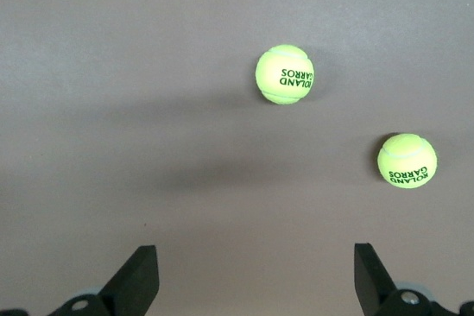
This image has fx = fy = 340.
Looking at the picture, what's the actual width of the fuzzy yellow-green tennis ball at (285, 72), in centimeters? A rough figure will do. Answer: Roughly 6 cm.
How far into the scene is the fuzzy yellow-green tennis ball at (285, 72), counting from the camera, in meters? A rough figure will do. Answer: I'd estimate 0.36 m.
